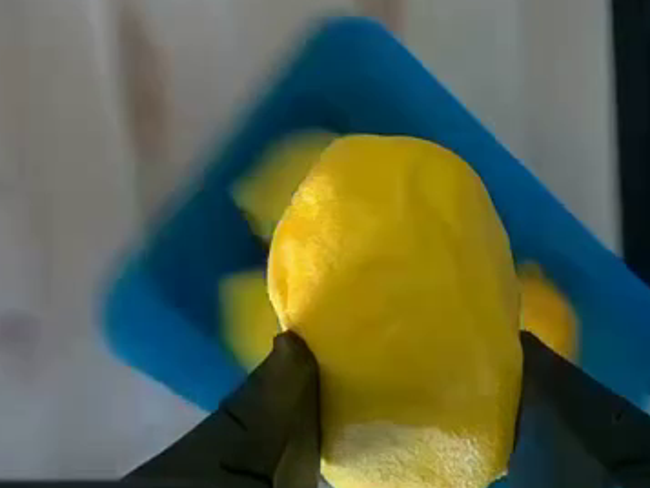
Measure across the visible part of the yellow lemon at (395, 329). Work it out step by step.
Actual span ≈ 3.3 cm
Edges: (312, 350), (520, 298)
Span in pixels = √((520 - 312)² + (350 - 298)²) = 214 px
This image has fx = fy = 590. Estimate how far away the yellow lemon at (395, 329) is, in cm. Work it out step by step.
Distance = focal length · actual span / span in pixels = 590 · 3.3 / 214 = 9.1 cm
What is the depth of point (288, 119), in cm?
19.5
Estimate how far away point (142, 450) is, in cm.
23.9
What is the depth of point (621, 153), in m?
0.302
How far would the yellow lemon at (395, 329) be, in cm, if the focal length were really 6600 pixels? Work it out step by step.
Distance = focal length · actual span / span in pixels = 6600 · 3.3 / 214 = 101.8 cm
